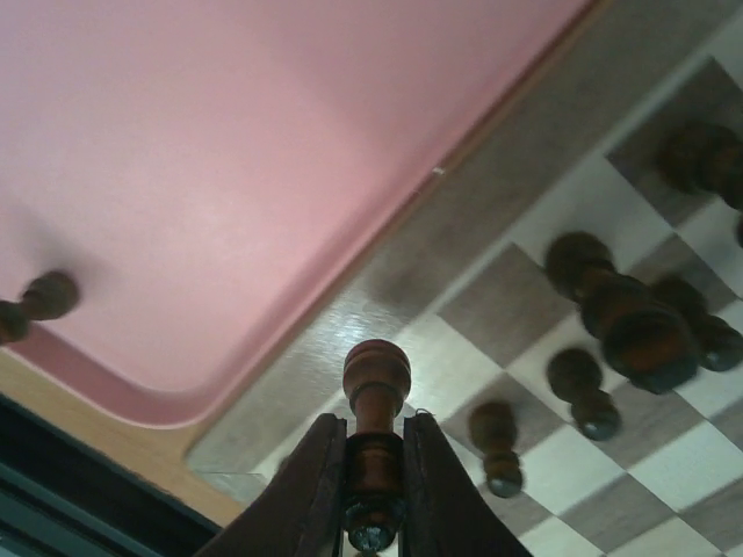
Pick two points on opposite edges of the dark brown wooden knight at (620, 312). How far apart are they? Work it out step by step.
Real size ≈ 1.4 cm
Endpoints: (597, 338), (645, 286)
Size in pixels = √((645 − 597)² + (338 − 286)²) = 71 px
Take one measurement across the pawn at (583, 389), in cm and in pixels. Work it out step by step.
Real size ≈ 2.9 cm
Endpoints: (558, 353), (614, 434)
Size in pixels = √((614 − 558)² + (434 − 353)²) = 98 px
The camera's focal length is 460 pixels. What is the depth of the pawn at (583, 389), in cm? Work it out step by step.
Depth = focal length × real size / size in pixels = 460 × 2.9 / 98 = 13.6 cm
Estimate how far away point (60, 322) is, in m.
0.173
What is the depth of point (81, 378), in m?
0.174
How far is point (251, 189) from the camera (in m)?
0.147
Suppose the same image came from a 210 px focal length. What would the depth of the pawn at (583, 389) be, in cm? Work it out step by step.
Depth = focal length × real size / size in pixels = 210 × 2.9 / 98 = 6.2 cm
